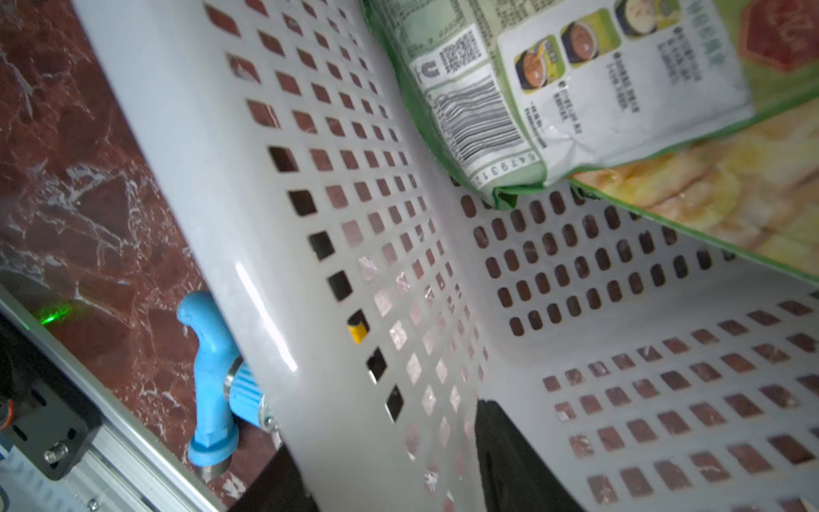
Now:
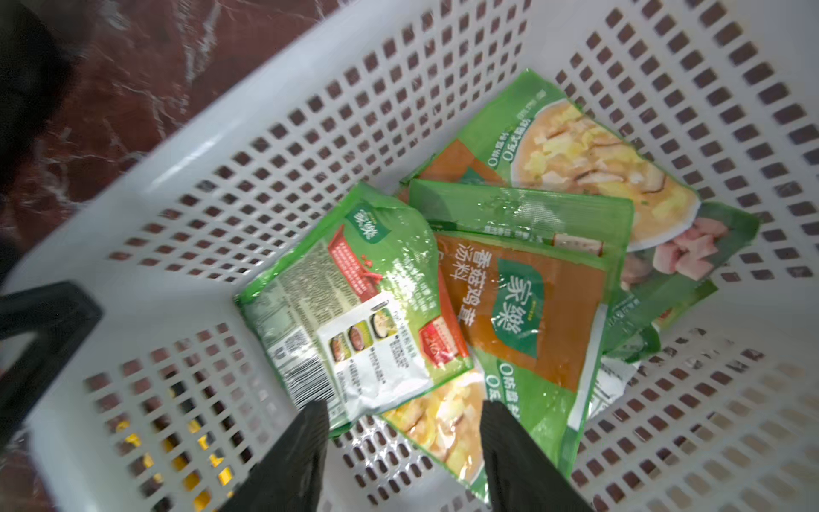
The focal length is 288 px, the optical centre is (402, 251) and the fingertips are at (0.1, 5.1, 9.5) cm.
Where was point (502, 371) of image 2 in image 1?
out of view
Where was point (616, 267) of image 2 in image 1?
out of view
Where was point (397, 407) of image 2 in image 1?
[645, 161]
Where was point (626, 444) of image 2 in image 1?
out of view
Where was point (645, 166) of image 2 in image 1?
out of view
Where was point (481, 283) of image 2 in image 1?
out of view
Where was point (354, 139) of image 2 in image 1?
out of view
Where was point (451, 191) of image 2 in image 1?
out of view
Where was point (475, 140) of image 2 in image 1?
out of view
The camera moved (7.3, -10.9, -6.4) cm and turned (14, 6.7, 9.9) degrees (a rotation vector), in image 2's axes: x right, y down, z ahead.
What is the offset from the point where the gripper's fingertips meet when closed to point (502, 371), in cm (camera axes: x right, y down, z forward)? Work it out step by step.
Same point in image 1: out of view, so can't triangulate
Estimated depth: about 16.2 cm
Right of the camera: about 5.7 cm
Down from the camera: about 6.3 cm
From the fingertips = (right, down, depth) - fingertips = (5.7, 6.3, 16.2) - (0.1, 5.1, 9.5) = (5.6, 1.2, 6.7) cm
Would closing now pinch that exact spot? no
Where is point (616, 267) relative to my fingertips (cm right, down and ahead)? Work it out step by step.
Same point in image 1: out of view, so can't triangulate
Estimated depth: about 14.8 cm
Right of the camera = (x - centre x) * depth / focal length = (616 - 402) * 14.8 / 288 = 11.0 cm
Down from the camera = (y - centre y) * depth / focal length = (267 - 251) * 14.8 / 288 = 0.8 cm
From the fingertips = (right, down, depth) - fingertips = (11.0, 0.8, 14.8) - (0.1, 5.1, 9.5) = (10.9, -4.3, 5.3) cm
Would closing now pinch that exact spot? no
